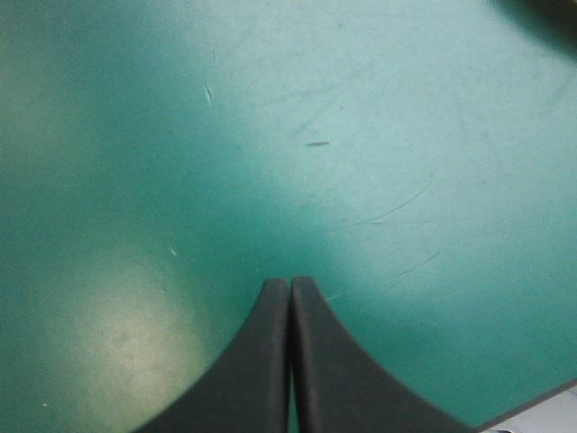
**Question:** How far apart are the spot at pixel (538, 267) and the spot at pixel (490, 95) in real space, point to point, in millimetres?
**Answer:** I get 72 millimetres.

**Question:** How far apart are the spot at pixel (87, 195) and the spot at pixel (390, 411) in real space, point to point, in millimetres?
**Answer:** I get 162 millimetres.

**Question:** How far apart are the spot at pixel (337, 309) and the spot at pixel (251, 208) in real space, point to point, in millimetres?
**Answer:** I get 54 millimetres.

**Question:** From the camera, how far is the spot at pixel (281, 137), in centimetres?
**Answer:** Somewhere near 18.7 centimetres.

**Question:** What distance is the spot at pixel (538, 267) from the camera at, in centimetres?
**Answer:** The camera is 17.9 centimetres from the spot at pixel (538, 267).

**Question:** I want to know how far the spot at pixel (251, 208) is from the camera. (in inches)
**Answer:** It's roughly 7.3 inches from the lens.

